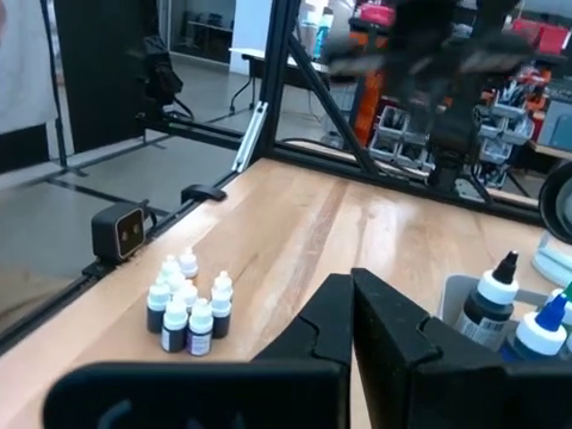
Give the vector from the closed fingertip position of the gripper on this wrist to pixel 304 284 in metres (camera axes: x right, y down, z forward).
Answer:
(0.002, 0.056, 0.310)

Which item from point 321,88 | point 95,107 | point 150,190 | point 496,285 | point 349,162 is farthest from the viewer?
point 95,107

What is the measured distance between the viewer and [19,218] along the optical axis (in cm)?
192.2

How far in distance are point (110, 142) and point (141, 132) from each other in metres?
0.333

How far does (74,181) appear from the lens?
2.364 meters

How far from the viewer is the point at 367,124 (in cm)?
249.7

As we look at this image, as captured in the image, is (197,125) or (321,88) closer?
(321,88)

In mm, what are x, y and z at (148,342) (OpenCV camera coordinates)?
(-109, 102, 315)

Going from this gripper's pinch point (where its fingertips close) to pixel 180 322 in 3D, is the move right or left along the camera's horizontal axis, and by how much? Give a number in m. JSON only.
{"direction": "left", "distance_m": 0.098}

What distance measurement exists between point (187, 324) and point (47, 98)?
8.108 ft

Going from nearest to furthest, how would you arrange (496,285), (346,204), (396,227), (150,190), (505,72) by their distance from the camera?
(496,285), (505,72), (396,227), (346,204), (150,190)

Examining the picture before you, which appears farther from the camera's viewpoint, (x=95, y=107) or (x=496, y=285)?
(x=95, y=107)

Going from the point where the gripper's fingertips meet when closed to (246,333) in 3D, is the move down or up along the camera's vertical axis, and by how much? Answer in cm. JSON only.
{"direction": "down", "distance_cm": 8.4}

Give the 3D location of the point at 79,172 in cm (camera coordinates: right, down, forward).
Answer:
(-128.2, -26.3, 249.6)

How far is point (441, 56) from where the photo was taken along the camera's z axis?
1.036ft

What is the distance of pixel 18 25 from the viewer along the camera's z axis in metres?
2.026

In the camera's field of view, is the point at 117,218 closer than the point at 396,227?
Yes

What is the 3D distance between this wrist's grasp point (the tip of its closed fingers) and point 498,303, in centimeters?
24.0

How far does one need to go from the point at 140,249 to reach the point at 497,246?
51.5 cm

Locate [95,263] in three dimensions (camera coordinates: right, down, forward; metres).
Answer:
(-0.186, 0.049, 0.393)

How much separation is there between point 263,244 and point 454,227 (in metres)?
0.338

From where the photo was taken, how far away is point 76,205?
6.938 feet

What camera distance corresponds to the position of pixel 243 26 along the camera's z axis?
458.4 cm

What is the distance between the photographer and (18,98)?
6.992ft

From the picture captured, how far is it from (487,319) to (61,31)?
2.678 meters

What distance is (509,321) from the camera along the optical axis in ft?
1.076

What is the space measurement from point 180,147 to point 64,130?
35.96 inches
